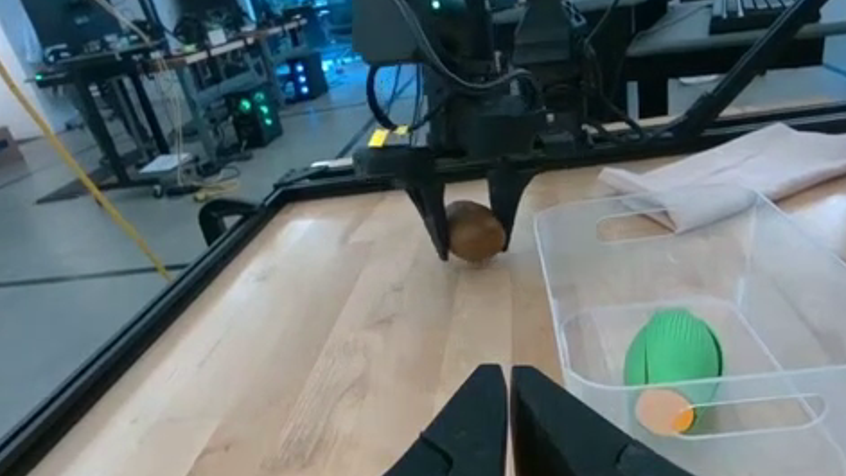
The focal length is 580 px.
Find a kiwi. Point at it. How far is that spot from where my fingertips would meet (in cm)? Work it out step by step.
Where the fingertips would meet: at (511, 396), depth ≈ 11.0 cm
Kiwi: at (476, 232), depth ≈ 48.7 cm
Forward = object depth - fingertip depth = 48.7 - 11.0 = 37.7 cm
Right of the fingertips ≈ 0.6 cm
Down from the fingertips ≈ -7.1 cm
Total distance = sqrt(forward^2 + right^2 + down^2) = sqrt(37.7^2 + 0.6^2 + (-7.1)^2) = 38.4 cm
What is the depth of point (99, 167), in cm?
434.8
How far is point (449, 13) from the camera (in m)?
0.396
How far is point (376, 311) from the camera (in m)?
0.471
